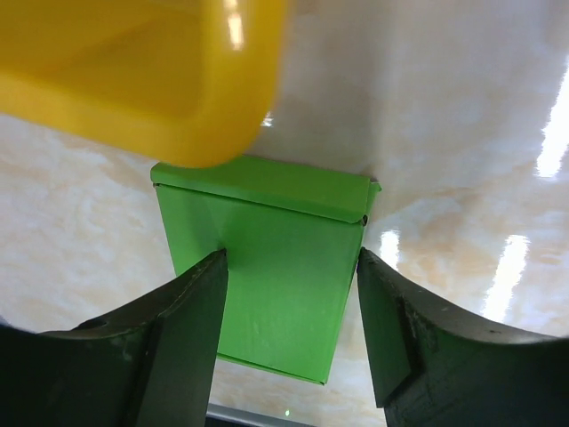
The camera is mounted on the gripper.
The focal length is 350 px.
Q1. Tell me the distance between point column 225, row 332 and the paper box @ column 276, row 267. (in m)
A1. They're about 0.06 metres apart.

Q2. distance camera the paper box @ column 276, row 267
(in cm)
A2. 15 centimetres, roughly.

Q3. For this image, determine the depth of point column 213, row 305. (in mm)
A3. The camera is 119 millimetres from point column 213, row 305.

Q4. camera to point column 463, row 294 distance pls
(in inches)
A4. Around 6 inches.

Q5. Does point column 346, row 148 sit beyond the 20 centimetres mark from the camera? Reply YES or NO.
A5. NO.

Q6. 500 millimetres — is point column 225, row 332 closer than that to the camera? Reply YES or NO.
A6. YES.

